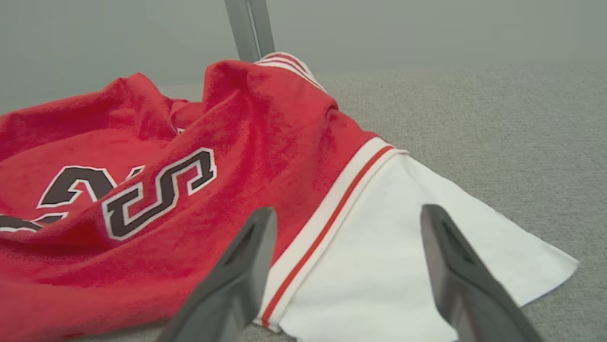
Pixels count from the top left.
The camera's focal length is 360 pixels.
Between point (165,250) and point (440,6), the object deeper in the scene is point (440,6).
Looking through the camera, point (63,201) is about 26 cm away.
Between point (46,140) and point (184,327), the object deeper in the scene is point (46,140).
